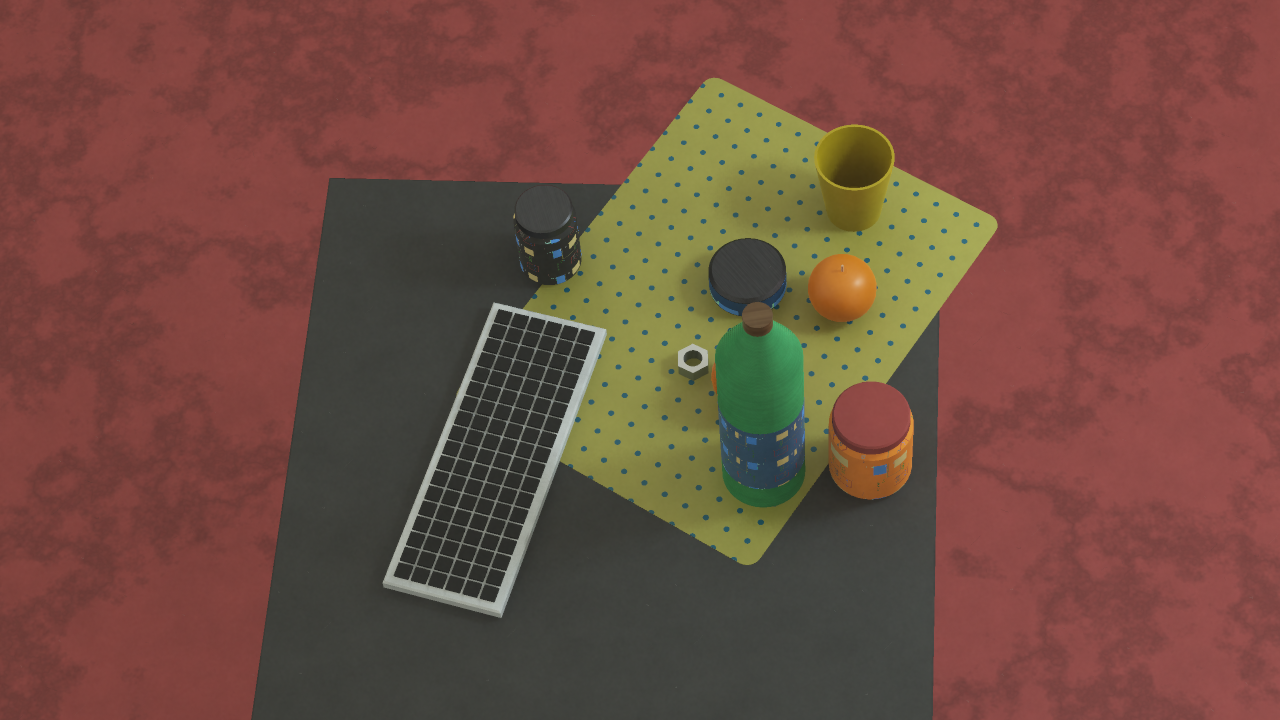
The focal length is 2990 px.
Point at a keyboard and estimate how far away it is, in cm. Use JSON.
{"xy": [495, 460], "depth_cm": 317.5}
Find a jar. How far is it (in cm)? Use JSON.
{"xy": [547, 235], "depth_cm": 322.0}
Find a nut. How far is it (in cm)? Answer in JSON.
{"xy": [691, 354], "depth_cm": 324.0}
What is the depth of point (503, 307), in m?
3.278
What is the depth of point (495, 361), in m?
3.243
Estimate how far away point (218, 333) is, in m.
4.347
